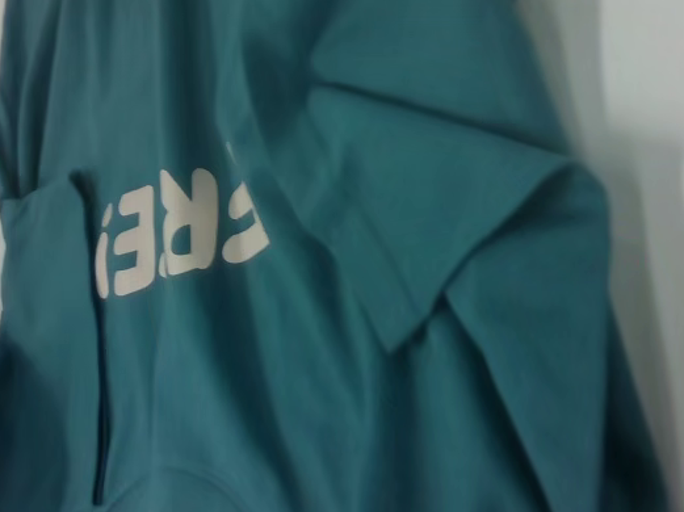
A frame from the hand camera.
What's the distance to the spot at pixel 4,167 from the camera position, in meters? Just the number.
0.529
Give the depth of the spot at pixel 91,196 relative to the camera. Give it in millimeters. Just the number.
446
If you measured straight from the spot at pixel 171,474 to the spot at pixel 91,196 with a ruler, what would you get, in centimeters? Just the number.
18.0
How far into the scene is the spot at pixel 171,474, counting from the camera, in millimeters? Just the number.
338
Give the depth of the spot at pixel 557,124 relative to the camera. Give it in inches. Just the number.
8.5
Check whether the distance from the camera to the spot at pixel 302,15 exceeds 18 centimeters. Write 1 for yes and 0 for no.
1
